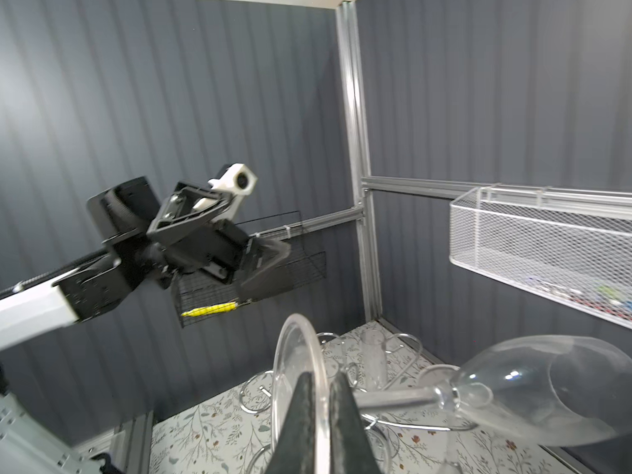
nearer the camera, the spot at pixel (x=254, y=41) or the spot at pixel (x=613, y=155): The spot at pixel (x=613, y=155).
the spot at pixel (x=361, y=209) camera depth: 0.94 metres.
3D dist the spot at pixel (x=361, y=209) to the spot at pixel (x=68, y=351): 0.84 metres.
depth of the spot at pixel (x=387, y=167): 0.82 metres.
